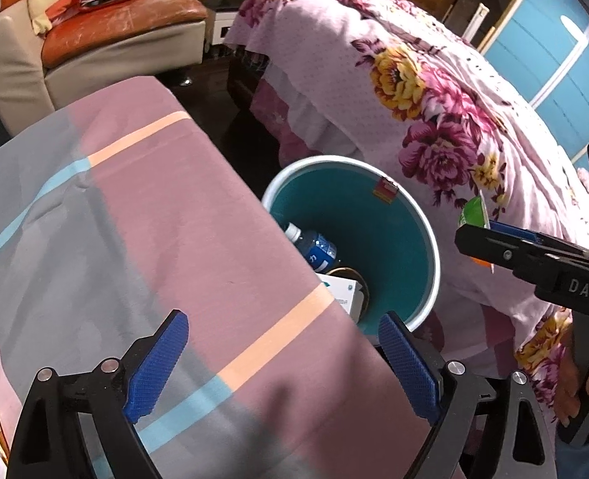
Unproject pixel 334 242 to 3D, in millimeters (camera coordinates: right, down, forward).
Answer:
(69, 5, 432)

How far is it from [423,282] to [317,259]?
0.537 feet

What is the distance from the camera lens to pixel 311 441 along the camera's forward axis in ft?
0.43

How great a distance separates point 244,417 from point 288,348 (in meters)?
0.05

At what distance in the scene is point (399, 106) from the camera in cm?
33.2

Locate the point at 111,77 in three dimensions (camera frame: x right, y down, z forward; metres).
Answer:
(-0.663, -0.608, 0.624)

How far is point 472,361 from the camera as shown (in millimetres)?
360

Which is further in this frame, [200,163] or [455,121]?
[455,121]

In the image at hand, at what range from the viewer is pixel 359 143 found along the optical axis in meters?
0.42

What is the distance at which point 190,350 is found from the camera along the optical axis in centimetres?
13.7

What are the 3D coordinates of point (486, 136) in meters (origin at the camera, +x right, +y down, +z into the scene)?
(0.279, -0.149, 0.273)

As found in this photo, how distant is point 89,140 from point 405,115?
0.41 meters

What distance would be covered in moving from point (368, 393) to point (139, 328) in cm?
16.2

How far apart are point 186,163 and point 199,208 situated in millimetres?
47

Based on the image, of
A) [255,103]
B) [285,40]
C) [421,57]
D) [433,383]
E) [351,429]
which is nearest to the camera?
[433,383]

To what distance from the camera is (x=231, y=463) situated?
111mm

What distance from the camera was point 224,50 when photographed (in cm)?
108.9

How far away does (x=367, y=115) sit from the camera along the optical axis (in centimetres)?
38.1

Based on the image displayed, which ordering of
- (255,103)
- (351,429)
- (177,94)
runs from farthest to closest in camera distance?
1. (177,94)
2. (255,103)
3. (351,429)

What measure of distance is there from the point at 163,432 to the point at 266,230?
0.516 feet

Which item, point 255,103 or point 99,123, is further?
point 255,103

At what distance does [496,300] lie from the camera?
0.29 meters

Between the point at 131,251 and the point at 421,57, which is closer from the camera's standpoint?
the point at 131,251
